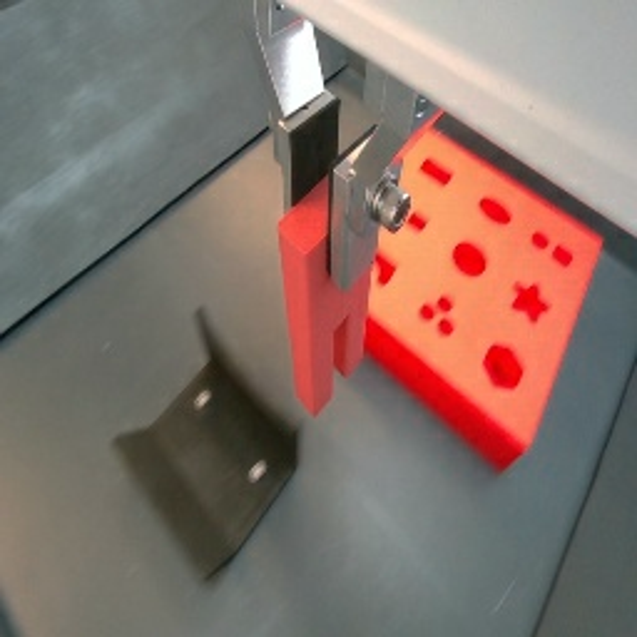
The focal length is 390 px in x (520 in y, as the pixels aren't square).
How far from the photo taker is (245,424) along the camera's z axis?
36.5 centimetres

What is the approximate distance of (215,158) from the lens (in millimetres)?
509

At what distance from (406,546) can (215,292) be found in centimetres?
27.4

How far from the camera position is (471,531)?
34.1 cm

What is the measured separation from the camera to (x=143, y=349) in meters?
0.40

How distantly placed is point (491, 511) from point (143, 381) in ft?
1.13

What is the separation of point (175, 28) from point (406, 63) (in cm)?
49.6

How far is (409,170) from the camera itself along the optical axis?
45.6 cm

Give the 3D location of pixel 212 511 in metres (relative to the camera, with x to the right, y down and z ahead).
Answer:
(-0.085, 0.125, 0.332)

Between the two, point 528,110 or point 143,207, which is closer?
point 528,110

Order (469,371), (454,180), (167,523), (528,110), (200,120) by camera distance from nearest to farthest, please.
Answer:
(528,110) < (167,523) < (469,371) < (454,180) < (200,120)

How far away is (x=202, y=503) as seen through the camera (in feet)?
1.09

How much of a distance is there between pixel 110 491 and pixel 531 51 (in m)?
0.38

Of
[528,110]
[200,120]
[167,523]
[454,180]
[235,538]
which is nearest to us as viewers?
[528,110]

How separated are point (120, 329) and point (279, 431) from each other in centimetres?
20.6

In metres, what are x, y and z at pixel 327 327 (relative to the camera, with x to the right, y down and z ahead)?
(0.007, 0.003, 0.169)

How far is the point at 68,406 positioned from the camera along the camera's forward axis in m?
0.37

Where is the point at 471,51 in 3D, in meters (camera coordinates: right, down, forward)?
(0.029, -0.036, 0.069)

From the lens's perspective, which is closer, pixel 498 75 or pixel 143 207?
pixel 498 75

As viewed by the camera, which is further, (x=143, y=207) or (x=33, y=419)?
(x=143, y=207)

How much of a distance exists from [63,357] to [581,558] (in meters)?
0.50

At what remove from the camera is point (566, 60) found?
0.200ft

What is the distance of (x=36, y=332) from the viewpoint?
404mm
